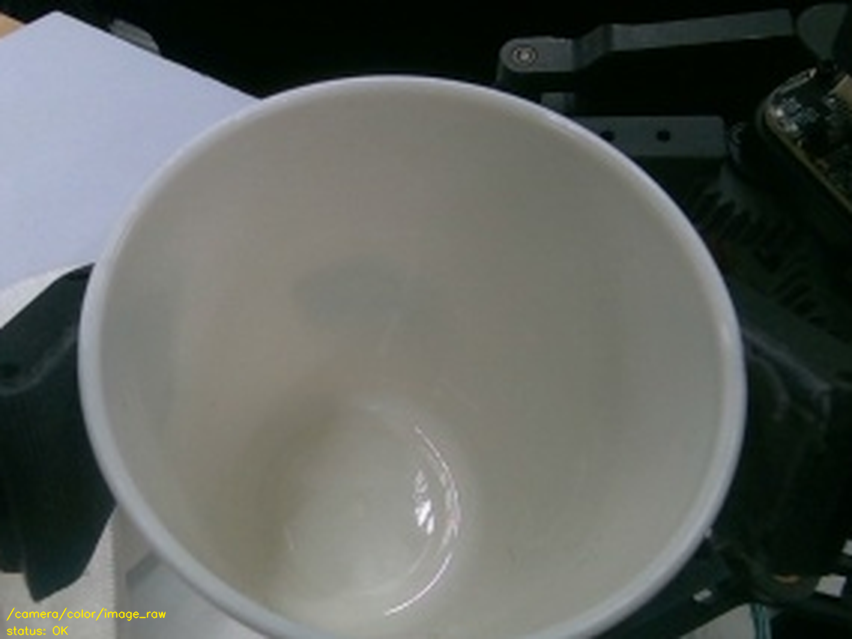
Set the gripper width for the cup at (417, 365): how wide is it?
About 0.078 meters across.
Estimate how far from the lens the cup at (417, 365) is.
I'd say 0.135 meters.
